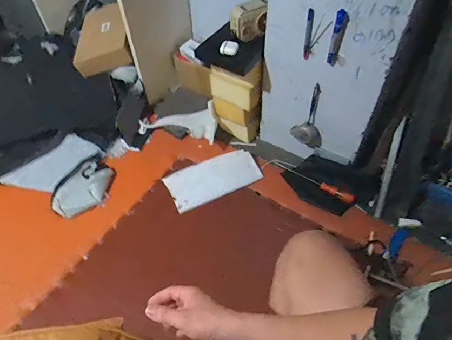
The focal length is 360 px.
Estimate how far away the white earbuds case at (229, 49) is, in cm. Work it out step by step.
Opposite edges: (219, 48), (238, 48)
True size: about 5.3 cm
Apparent size = 238 - 219 = 19 px
Depth = focal length * true size / apparent size = 360 * 5.3 / 19 = 100.4 cm
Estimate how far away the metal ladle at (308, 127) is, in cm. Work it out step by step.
Opposite edges: (316, 83), (318, 148)
True size: about 18.7 cm
Apparent size = sqrt((318 - 316)^2 + (148 - 83)^2) = 65 px
Depth = focal length * true size / apparent size = 360 * 18.7 / 65 = 103.6 cm
